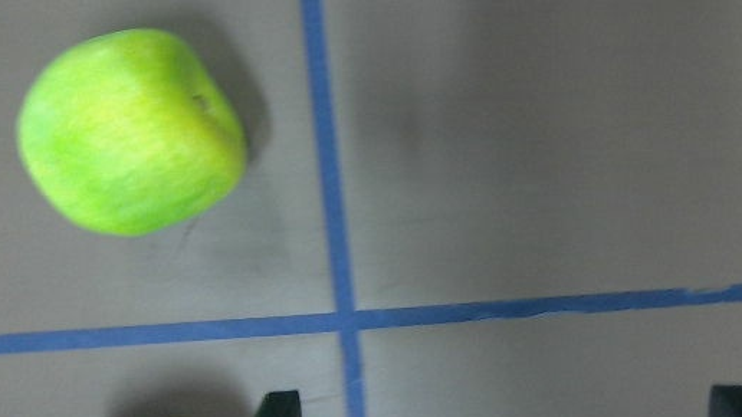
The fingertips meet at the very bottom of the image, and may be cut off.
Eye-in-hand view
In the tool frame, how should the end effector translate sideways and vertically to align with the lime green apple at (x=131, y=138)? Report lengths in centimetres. Shift 12.6 cm left and 5.7 cm up.
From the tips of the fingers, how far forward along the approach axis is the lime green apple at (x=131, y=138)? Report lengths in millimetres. 83 mm along the approach axis.
